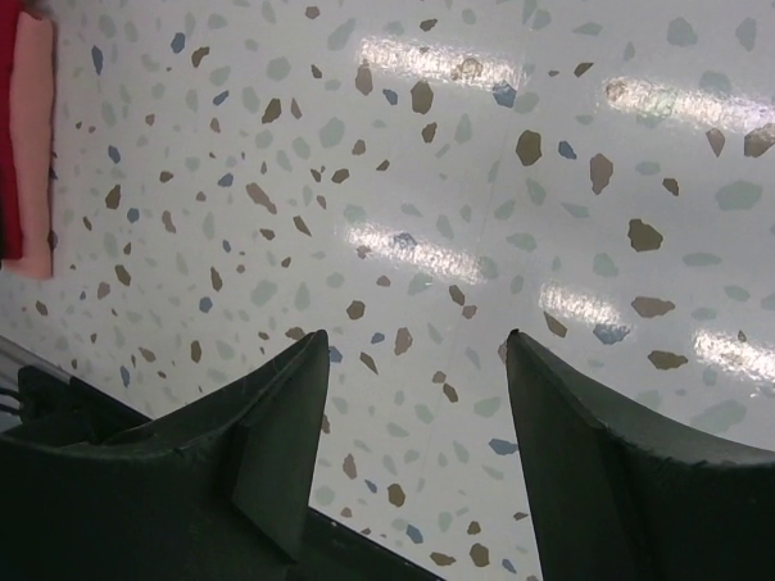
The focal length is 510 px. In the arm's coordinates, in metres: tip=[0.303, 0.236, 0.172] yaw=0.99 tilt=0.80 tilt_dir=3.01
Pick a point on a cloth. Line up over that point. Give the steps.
Cloth: pixel (32, 75)
Where the gripper would land: (531, 269)
Gap right in the picture ≈ -0.401 m
Gap up in the picture ≈ 0.137 m
Picture right, in the arm's axes = (cos(yaw), sin(yaw)) = (cos(0.99), sin(0.99)) = (0.549, 0.836)
Picture up, in the arm's axes = (-sin(yaw), cos(yaw)) = (-0.836, 0.549)
Move = gap right × picture right + gap up × picture up = -0.401 × (0.549, 0.836) + 0.137 × (-0.836, 0.549) = (-0.335, -0.260) m
New position = tip + move = (0.303, 0.236) + (-0.335, -0.260) = (-0.032, -0.024) m
Length of the move = √((-0.335)² + (-0.260)²) = 0.424 m
Lined up before moving (within 0.02 m)? 0.424 ≥ 0.02, so no
